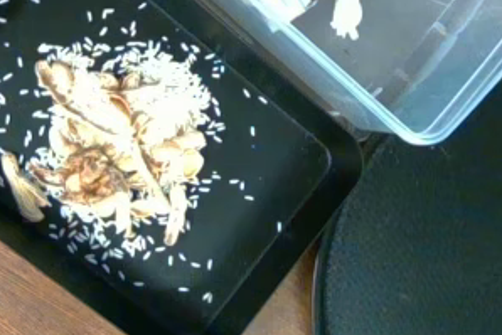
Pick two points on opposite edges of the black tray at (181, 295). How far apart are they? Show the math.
Physical size ≈ 19.8 cm
Opposite edges: (18, 252), (205, 11)
Apparent size = sqrt((205 - 18)^2 + (252 - 11)^2) = 305 px
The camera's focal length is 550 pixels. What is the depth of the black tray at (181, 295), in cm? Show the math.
Distance = focal length * physical size / apparent size = 550 * 19.8 / 305 = 35.7 cm
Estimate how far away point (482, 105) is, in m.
0.417
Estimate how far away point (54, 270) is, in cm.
35.3
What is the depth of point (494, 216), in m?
0.417
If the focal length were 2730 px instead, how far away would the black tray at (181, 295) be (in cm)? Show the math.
Distance = focal length * physical size / apparent size = 2730 * 19.8 / 305 = 177.2 cm
